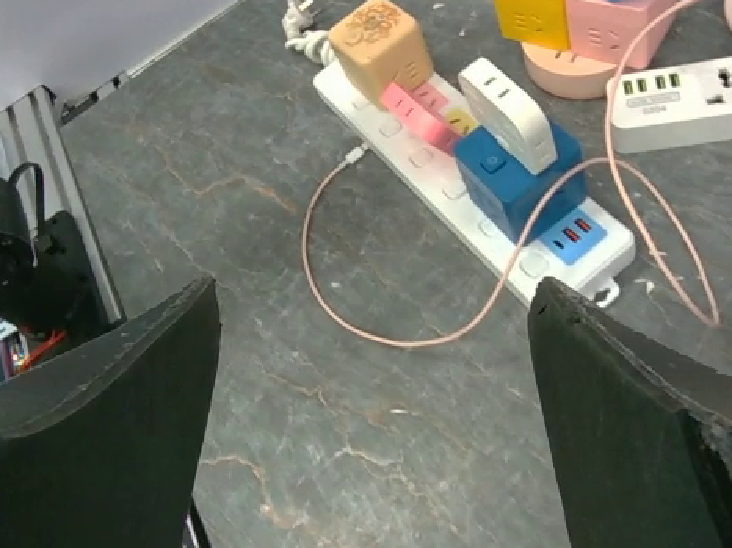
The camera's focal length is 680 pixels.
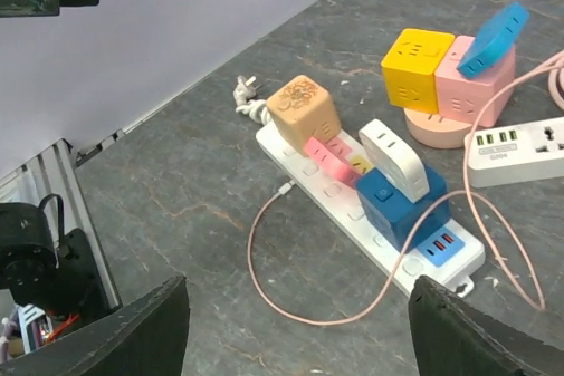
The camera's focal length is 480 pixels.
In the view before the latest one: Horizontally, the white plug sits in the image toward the right.
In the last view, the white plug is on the right.
